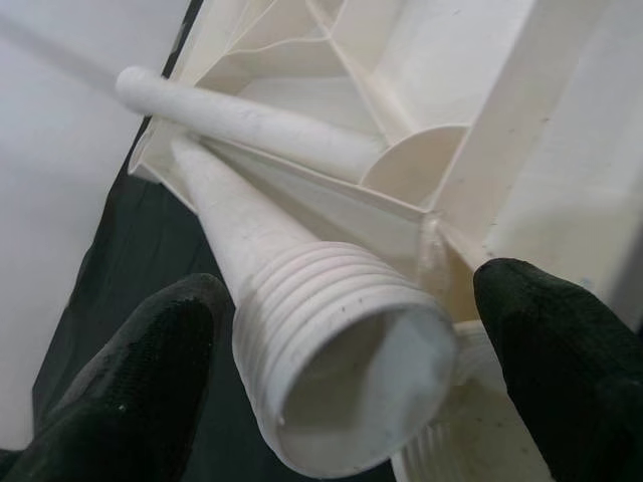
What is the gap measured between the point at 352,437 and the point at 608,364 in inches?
2.39

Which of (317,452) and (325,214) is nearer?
(317,452)

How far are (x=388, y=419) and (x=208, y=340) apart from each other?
5.0 cm

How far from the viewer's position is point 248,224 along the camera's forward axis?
15.3cm

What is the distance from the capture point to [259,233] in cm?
14.3

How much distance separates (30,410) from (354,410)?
2.613 ft

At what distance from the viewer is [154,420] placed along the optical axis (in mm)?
63

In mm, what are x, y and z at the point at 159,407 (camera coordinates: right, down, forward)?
(-28, 27, 65)

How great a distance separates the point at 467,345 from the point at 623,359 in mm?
45

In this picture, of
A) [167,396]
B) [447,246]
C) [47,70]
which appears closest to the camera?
[167,396]

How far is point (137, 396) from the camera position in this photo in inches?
2.41

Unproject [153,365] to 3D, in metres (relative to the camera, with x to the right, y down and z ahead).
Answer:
(-0.029, 0.020, 0.065)

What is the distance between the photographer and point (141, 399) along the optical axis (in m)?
0.062

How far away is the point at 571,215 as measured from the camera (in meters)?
0.127

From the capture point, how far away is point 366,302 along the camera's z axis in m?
0.086

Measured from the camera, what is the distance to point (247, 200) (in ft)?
0.559

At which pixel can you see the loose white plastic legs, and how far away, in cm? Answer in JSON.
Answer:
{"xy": [261, 226], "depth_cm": 14.7}

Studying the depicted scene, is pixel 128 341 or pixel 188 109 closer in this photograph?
pixel 128 341
